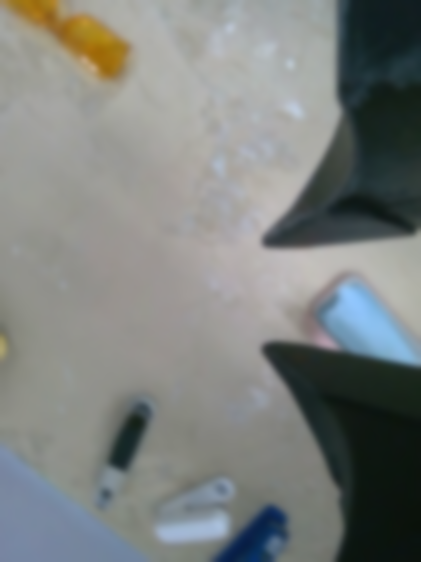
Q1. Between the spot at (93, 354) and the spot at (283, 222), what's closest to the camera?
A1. The spot at (283, 222) sits closer.

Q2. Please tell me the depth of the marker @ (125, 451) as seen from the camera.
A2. The marker @ (125, 451) sits about 15.0in away.

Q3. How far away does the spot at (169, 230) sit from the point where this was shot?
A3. I'd estimate 15.7in.

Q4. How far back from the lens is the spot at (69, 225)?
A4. Depth: 15.9in.

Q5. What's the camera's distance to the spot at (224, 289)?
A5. It's 16.0in away.

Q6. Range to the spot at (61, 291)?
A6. Its depth is about 16.4in.

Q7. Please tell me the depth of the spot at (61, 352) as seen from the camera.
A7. Close to 16.9in.

